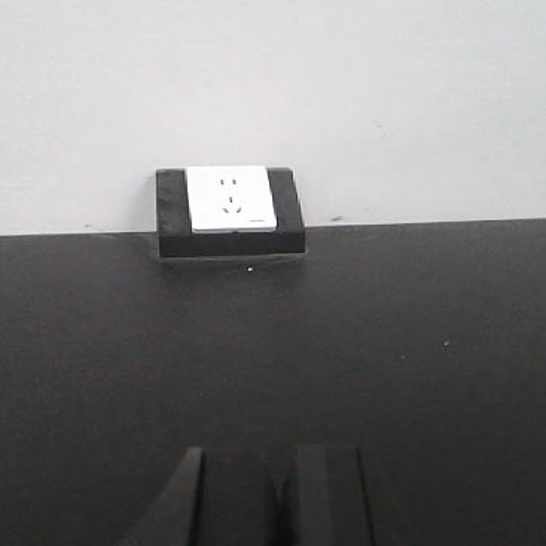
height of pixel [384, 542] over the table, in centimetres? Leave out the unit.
19.5
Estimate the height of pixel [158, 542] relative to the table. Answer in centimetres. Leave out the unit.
19.7
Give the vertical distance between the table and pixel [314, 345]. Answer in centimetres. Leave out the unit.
0.0
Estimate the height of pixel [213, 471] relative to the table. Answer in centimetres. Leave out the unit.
19.3
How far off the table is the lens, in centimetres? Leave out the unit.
26.2
